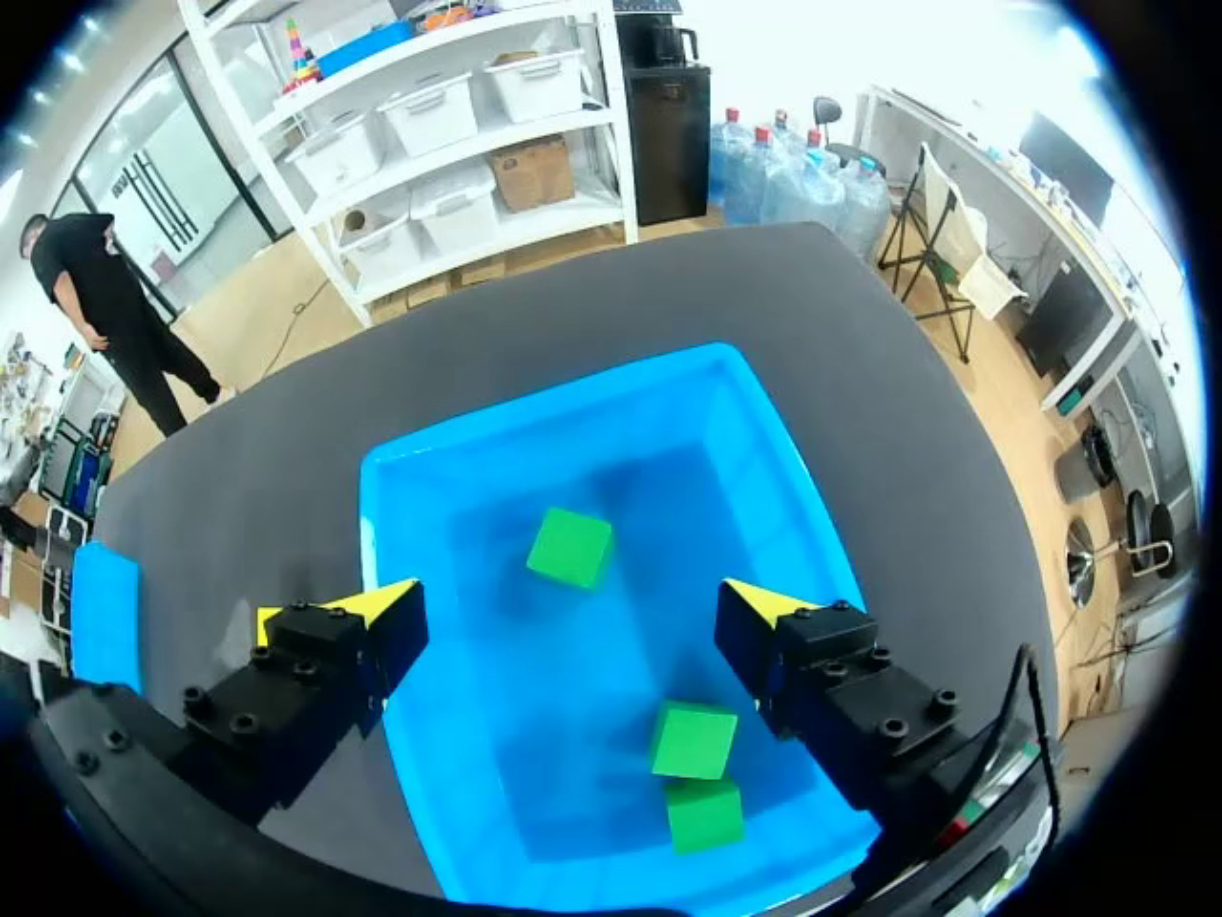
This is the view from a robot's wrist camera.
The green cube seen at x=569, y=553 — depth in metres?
0.165 metres.
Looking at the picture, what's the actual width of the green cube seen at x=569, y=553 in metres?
0.031 metres.
